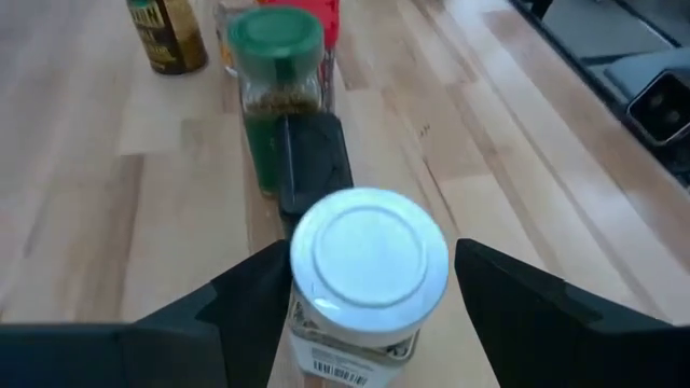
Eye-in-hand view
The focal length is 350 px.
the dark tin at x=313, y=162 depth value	14.7 cm
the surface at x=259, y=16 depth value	16.4 cm
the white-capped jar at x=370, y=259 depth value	9.5 cm
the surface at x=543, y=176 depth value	25.9 cm
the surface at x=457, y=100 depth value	30.4 cm
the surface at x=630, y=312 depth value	6.3 cm
